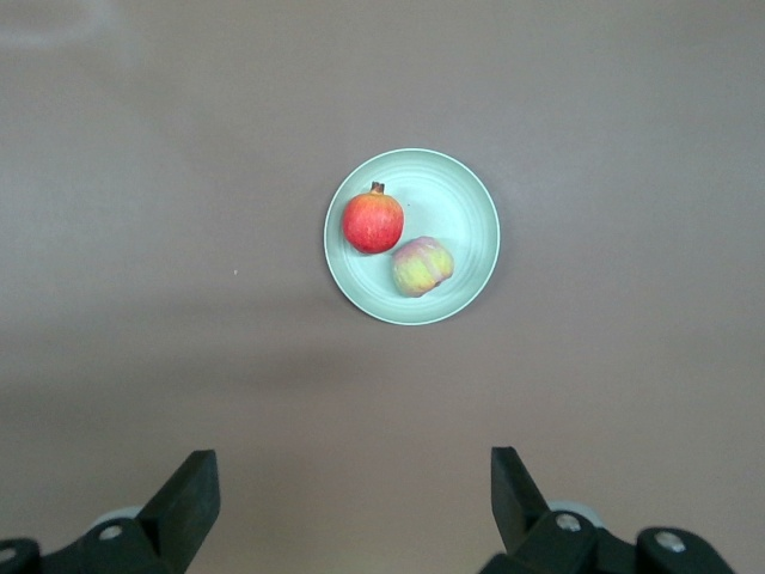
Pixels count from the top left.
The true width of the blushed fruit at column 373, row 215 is 3.0 inches.
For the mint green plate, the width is 8.9 inches.
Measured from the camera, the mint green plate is 23.9 inches away.
